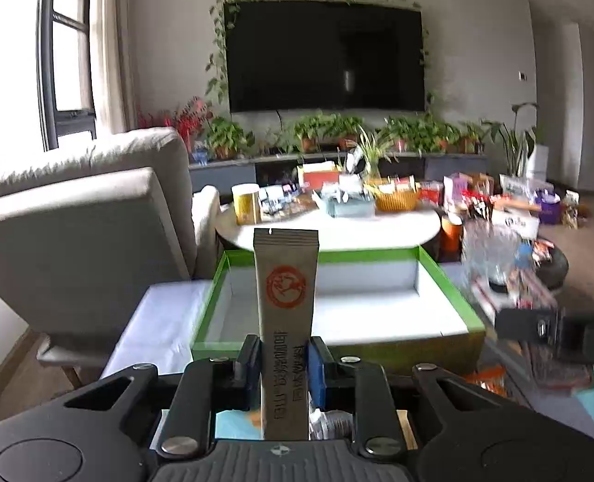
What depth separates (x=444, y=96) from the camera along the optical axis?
267.2 centimetres

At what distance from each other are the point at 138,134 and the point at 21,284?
0.466 metres

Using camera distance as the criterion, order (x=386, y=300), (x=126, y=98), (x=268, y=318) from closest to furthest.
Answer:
(x=268, y=318)
(x=386, y=300)
(x=126, y=98)

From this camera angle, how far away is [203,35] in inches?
88.05

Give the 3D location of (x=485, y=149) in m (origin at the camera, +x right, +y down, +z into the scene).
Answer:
(1.742, -0.866, 2.810)

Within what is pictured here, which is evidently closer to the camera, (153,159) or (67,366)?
(153,159)

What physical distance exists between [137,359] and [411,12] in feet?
10.081

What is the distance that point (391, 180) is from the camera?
1216 mm

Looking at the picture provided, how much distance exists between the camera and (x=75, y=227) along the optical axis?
0.561 m

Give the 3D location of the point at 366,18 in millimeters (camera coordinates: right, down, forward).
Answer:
(568, -1779, 2324)

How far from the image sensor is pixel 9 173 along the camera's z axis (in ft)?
1.784

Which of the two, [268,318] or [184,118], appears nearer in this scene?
[268,318]

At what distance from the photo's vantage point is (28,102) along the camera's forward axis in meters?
1.315

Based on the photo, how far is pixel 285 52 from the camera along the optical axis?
7.747ft

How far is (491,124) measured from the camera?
106.74 inches

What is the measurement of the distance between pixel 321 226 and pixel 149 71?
2125 millimetres

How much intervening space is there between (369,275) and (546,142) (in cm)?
406.4

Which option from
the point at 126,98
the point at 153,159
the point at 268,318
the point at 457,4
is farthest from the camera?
the point at 457,4

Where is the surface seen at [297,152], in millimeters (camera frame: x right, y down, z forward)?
(3, -668, 2569)

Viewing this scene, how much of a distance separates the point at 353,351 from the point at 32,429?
25.5 cm

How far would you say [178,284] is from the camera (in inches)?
20.93

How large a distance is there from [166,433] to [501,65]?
3692 millimetres
